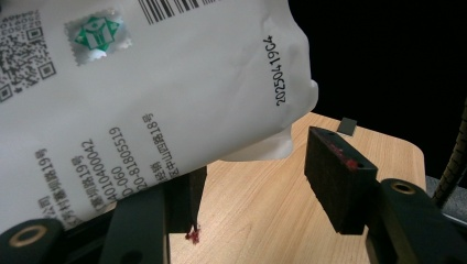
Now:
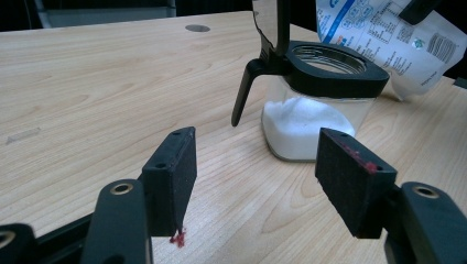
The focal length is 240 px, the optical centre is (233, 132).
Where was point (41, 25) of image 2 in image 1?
out of view
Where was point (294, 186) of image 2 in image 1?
out of view
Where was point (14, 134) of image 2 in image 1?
out of view
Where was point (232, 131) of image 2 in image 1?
out of view
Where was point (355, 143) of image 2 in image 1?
on the gripper
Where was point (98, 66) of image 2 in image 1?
out of view
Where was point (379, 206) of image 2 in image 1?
on the gripper
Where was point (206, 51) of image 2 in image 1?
out of view
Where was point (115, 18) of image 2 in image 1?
out of view
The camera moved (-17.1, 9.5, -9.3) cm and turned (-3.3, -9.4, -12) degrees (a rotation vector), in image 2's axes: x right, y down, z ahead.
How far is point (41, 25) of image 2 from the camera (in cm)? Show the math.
In image 1: out of view, so can't triangulate
Depth ≈ 126.4 cm
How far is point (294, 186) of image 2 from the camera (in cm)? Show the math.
In image 1: out of view, so can't triangulate
Depth ≈ 18.6 cm
